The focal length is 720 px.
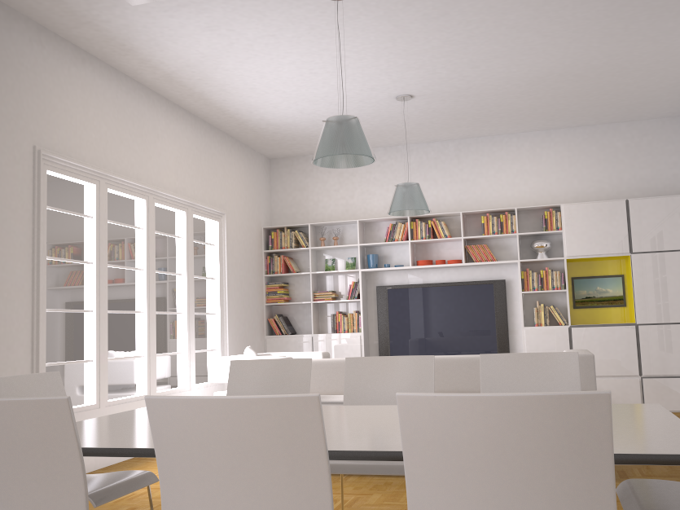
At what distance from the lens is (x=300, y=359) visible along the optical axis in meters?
3.91

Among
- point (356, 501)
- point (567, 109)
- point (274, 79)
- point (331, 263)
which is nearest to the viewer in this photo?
point (356, 501)

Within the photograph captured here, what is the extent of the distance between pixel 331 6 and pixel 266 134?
11.7 ft

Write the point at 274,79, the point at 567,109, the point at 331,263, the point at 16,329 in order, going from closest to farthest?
the point at 16,329, the point at 274,79, the point at 567,109, the point at 331,263

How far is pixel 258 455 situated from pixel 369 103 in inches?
253

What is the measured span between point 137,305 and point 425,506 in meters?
5.46

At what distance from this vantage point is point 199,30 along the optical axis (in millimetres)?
5799

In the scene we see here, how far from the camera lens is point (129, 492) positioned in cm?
299

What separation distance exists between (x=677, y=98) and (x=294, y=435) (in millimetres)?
7742

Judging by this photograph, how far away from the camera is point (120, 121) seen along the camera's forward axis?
657 cm

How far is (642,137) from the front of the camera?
889 centimetres

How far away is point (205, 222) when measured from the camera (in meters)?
8.24

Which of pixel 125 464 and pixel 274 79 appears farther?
pixel 274 79

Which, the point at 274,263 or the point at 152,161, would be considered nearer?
the point at 152,161

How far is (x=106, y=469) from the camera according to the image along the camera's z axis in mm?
5916

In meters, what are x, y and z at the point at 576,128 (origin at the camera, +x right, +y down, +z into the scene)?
(2.98, -1.60, 9.12)

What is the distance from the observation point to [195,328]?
7.83 metres

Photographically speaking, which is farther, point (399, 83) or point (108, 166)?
point (399, 83)

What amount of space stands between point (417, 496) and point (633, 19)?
533 cm

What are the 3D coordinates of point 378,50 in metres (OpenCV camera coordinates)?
(0.34, -1.80, 6.36)

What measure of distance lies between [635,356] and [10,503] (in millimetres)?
7687

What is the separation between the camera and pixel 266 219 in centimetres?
994

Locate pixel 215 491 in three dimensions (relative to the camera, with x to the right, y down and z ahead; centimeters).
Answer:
(-32, 60, 184)
